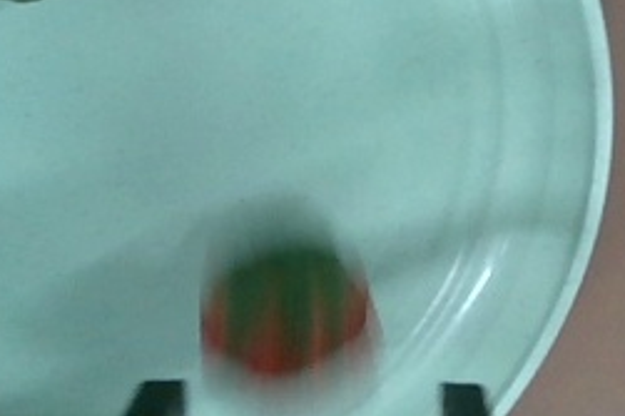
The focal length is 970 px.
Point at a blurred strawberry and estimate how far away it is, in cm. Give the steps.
Position in the image: (287, 312)
Edge pixels: (205, 312), (372, 312)
Size in pixels = 372 − 205 = 167 px
Real size ≈ 3.2 cm
Depth = focal length × real size ÷ size in pixels = 970 × 3.2 ÷ 167 = 18.6 cm
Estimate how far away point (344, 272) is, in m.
0.192
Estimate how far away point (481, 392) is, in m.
0.155
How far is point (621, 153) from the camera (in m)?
0.215
